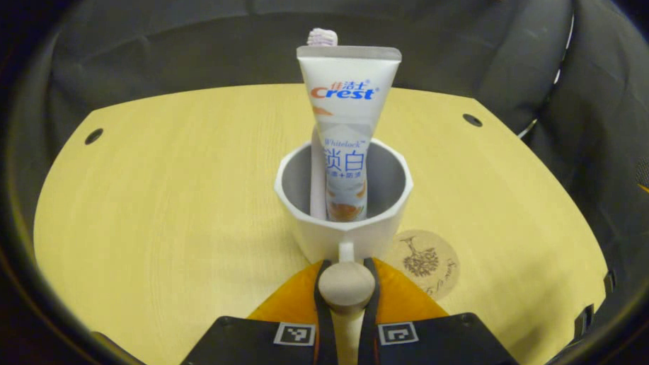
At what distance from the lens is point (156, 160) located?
0.279m

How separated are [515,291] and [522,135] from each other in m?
0.779

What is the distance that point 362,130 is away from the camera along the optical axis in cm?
10.5

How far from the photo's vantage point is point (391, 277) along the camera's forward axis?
0.113m

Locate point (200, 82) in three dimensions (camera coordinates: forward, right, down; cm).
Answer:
(46.4, -32.5, -28.0)

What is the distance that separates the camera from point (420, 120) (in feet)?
1.390

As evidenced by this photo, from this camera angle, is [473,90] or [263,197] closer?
[263,197]

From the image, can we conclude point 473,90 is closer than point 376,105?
No

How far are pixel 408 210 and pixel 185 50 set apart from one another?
610 millimetres

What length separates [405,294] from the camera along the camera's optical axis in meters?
0.094

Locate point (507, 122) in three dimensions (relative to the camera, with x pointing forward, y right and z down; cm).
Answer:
(61.8, 68.4, -24.9)

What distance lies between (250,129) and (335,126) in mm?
288

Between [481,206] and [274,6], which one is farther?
[274,6]

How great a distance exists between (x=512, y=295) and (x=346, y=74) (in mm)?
318

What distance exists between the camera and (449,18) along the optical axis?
1.177ft

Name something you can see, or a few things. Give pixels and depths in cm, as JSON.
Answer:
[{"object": "white cup", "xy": [319, 238], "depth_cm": 12.7}, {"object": "upright toothpaste tube", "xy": [347, 120], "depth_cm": 10.0}, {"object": "round wooden coaster", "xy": [427, 262], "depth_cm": 20.9}, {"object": "light wooden table", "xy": [163, 192], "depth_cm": 24.4}]

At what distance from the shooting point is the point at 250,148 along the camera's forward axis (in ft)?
1.045

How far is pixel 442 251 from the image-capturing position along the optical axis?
0.718 feet
